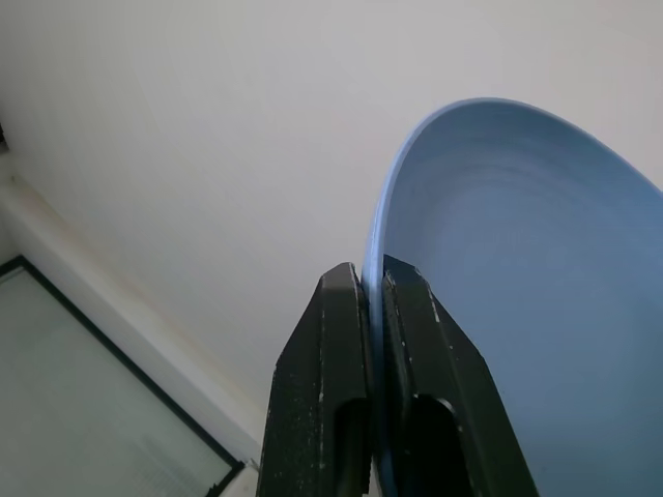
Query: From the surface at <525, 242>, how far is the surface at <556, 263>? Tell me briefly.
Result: A straight line from the surface at <525, 242> to the surface at <556, 263> would be 1.8cm long.
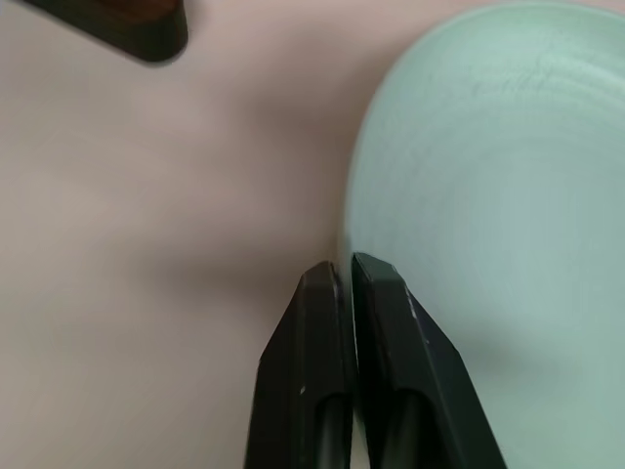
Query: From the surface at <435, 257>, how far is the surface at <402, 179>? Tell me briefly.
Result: A straight line from the surface at <435, 257> to the surface at <402, 179> would be 2.6cm long.
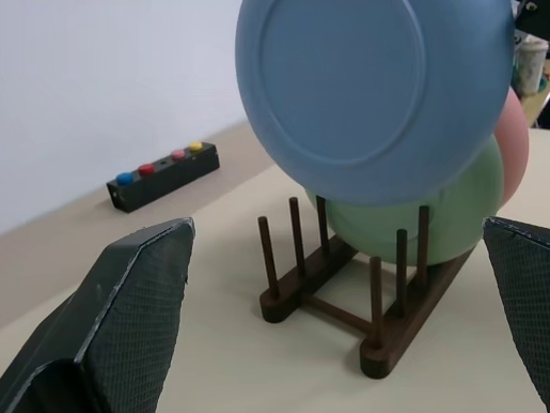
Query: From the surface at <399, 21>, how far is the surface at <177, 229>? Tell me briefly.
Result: A straight line from the surface at <399, 21> to the surface at <177, 229> would be 15.3cm long.
